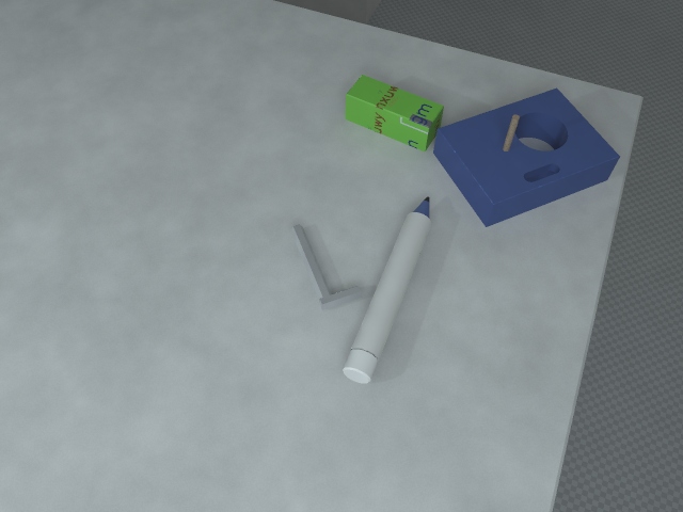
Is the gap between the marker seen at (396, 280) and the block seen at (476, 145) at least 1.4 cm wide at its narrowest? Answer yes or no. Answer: Yes
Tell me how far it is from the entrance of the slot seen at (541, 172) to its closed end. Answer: 0.7 cm
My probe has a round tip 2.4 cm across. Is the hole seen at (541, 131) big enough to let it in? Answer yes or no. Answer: Yes
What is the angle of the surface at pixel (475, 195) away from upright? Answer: 0 deg
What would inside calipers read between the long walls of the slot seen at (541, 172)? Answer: 0.9 cm
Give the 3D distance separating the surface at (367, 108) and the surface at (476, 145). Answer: 8.8 cm
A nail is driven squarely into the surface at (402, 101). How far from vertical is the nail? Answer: 0 deg
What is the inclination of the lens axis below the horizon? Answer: 57 deg
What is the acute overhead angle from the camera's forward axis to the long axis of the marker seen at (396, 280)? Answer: 22 deg
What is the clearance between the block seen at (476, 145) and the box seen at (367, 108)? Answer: 0.5 cm
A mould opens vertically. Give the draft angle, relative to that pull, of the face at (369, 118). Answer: 0 deg
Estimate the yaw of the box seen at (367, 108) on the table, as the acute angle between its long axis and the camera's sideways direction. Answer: 30 deg
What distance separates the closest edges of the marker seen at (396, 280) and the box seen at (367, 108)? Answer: 5.0 cm
